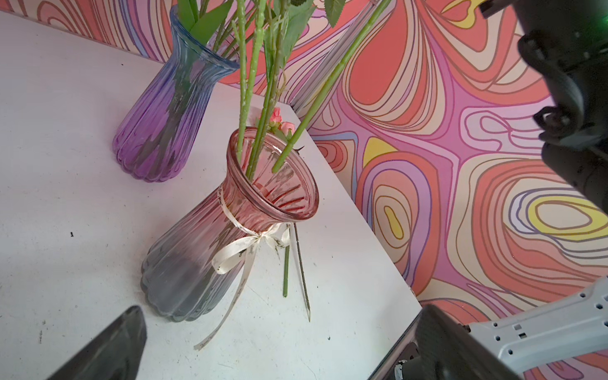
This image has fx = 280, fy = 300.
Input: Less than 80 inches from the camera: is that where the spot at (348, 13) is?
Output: Yes
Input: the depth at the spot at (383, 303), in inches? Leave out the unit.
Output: 25.3
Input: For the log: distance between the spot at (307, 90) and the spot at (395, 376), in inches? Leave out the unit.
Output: 31.7
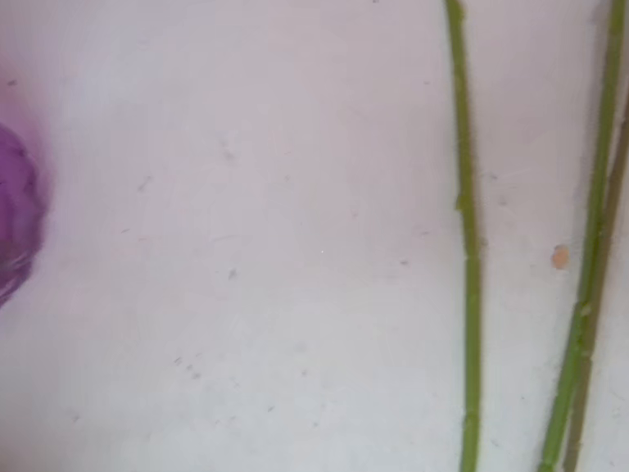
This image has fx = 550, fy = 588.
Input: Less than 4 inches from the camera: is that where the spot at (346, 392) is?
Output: No
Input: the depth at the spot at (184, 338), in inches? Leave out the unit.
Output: 9.7
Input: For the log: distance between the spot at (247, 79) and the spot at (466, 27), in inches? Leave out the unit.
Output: 3.8
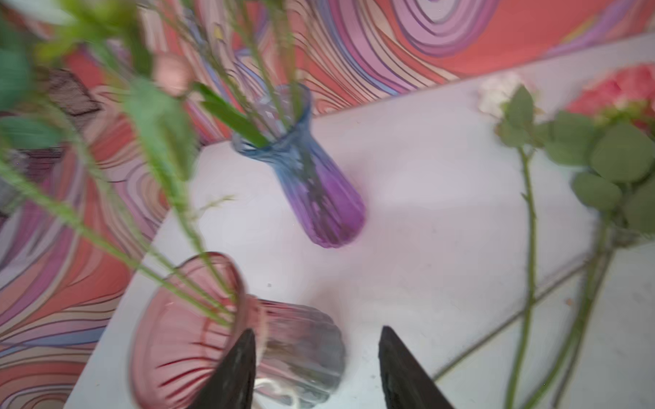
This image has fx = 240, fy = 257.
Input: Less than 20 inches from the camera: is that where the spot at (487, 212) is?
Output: Yes
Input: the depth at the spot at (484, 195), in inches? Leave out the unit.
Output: 13.9
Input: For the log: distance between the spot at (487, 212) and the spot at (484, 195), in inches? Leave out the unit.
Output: 1.0
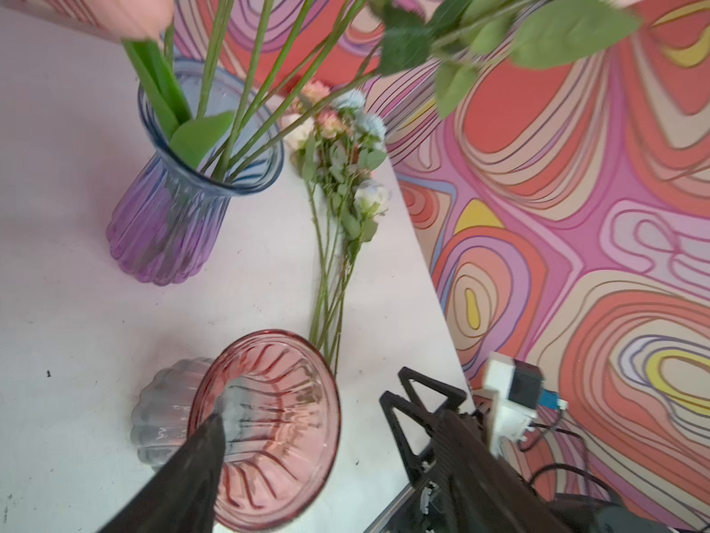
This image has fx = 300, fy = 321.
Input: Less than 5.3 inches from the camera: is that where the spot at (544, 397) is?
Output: No
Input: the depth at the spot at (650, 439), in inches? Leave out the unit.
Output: 22.7
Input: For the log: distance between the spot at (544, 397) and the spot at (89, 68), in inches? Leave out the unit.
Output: 25.2
